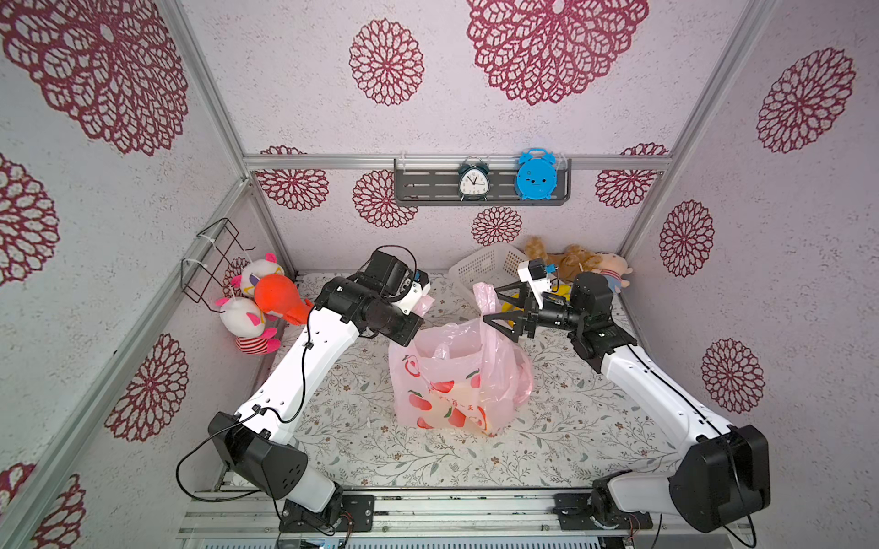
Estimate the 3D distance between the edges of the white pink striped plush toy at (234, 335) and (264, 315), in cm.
9.1
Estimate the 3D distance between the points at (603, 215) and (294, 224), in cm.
101.5
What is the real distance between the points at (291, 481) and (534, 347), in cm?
76.7
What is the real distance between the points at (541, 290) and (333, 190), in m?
0.715
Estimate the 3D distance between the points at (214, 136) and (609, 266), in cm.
122.5
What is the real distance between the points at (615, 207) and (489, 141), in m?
0.476
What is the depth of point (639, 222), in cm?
109.1
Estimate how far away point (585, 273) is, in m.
0.617
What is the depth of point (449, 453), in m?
0.842
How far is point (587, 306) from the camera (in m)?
0.603
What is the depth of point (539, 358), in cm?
101.2
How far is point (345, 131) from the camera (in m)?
0.897
